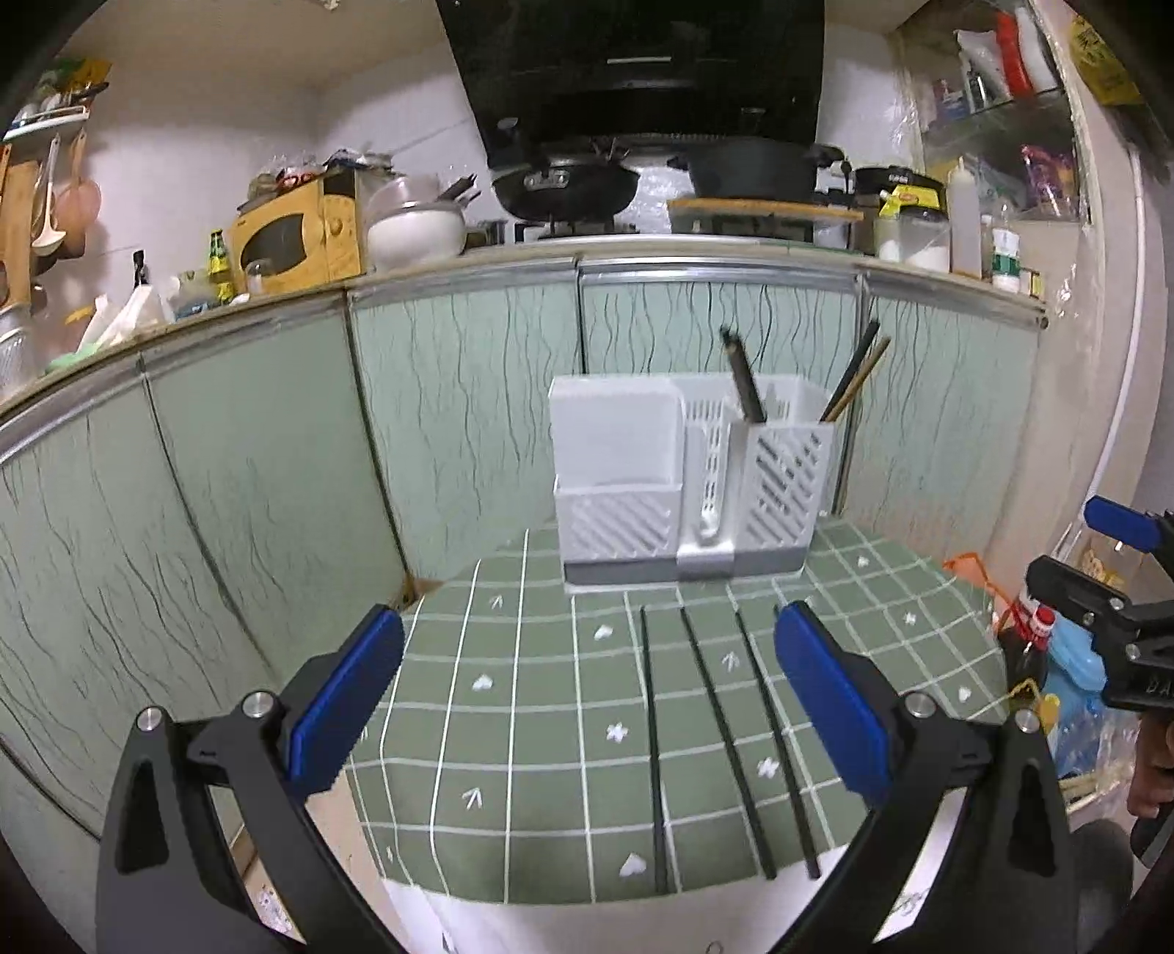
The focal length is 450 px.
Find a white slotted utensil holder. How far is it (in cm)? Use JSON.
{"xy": [687, 485], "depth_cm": 36.8}
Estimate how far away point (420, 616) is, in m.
0.386
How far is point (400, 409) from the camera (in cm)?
81.0
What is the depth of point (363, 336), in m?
0.751
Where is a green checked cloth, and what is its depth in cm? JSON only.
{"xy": [544, 734], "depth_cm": 28.0}
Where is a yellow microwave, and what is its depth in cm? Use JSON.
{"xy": [298, 232], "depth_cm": 80.8}
